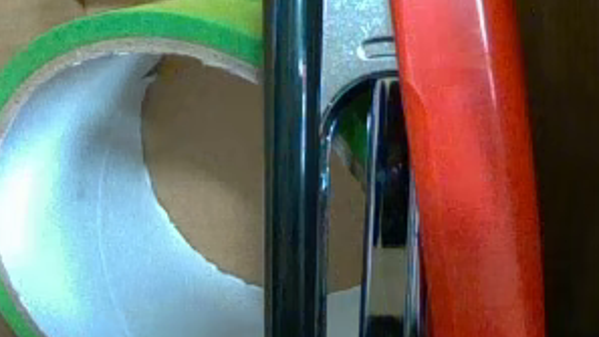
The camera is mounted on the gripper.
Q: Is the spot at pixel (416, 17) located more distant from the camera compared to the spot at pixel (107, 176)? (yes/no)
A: No.
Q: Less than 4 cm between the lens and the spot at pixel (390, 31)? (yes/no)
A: No.
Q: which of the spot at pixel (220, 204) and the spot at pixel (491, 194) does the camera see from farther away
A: The spot at pixel (220, 204) is the farther one.
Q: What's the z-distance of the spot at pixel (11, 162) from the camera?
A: I'd estimate 12.8 cm.
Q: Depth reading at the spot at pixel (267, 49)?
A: Looks like 8.0 cm.
